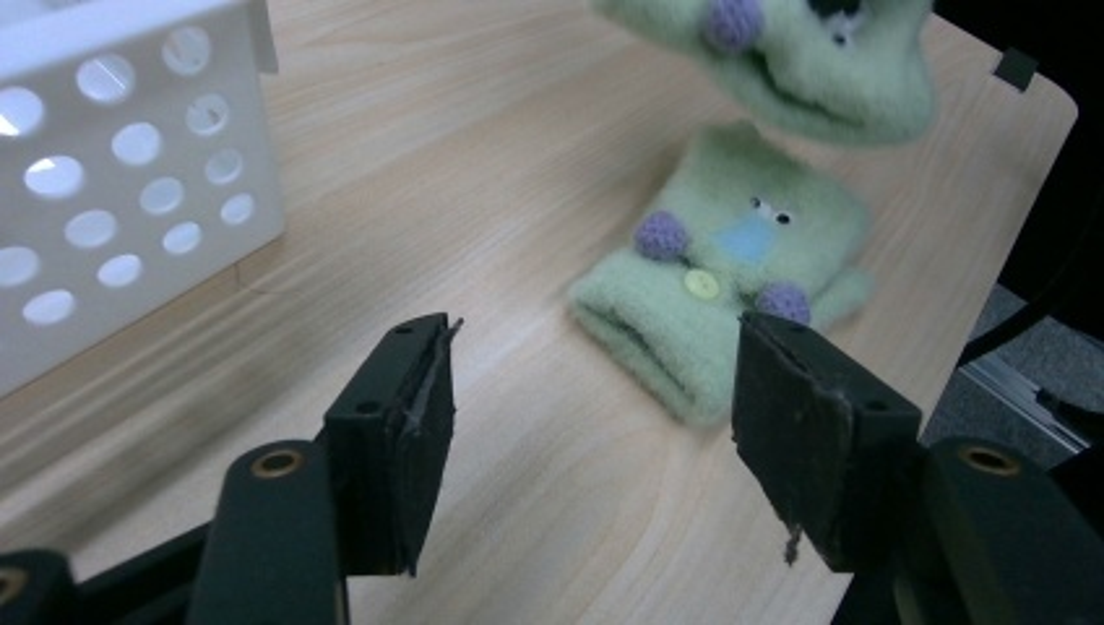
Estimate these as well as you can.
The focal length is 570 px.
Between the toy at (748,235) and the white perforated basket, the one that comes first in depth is the white perforated basket.
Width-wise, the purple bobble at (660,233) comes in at 0.6 inches.
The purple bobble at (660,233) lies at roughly 6.8 inches from the camera.
